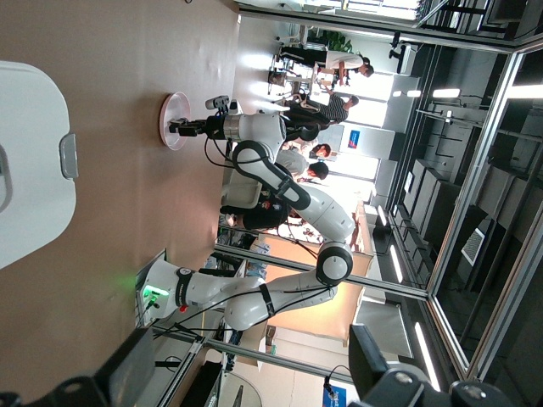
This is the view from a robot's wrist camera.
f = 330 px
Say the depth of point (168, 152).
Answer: 107.8 centimetres
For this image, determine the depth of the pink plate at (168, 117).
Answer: 101.3 centimetres
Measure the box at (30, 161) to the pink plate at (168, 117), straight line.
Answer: 64.8 centimetres
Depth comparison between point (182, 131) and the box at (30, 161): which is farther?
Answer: point (182, 131)
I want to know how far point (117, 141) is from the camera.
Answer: 80.7 centimetres
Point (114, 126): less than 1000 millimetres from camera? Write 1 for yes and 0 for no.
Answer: 1
